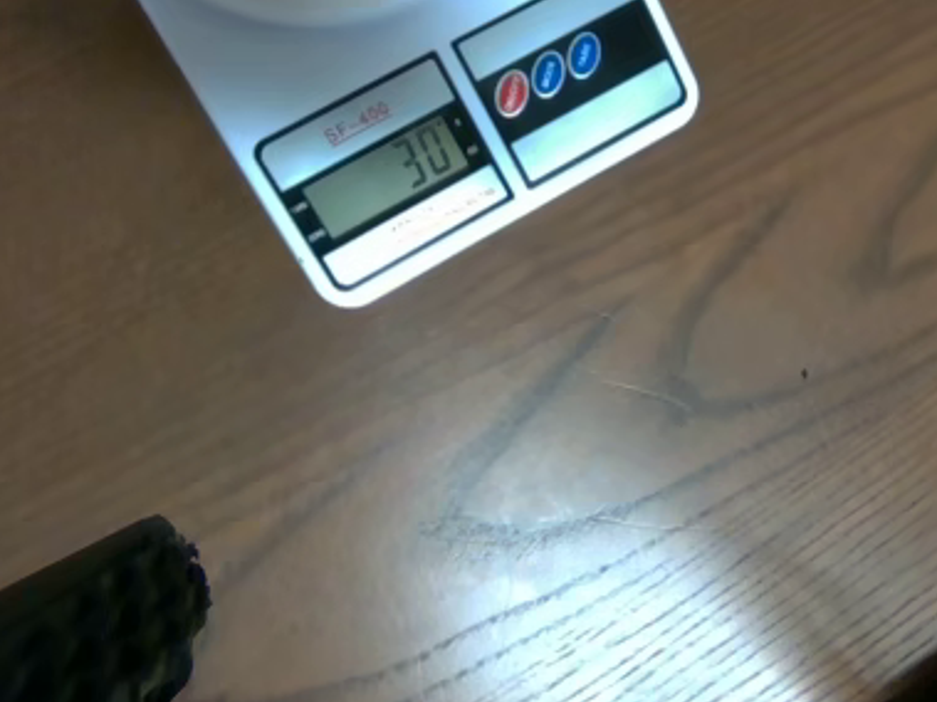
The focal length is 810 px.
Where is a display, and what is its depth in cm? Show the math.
Pixel: (419, 159)
Endpoints: (316, 213), (455, 142)
Apparent size = √((455 - 316)² + (213 - 142)²) = 156 px
True size ≈ 5.1 cm
Distance from the camera = focal length · true size / apparent size = 810 · 5.1 / 156 = 26.5 cm
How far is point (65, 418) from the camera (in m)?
0.267
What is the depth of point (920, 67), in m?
0.325
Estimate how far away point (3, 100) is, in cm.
26.2
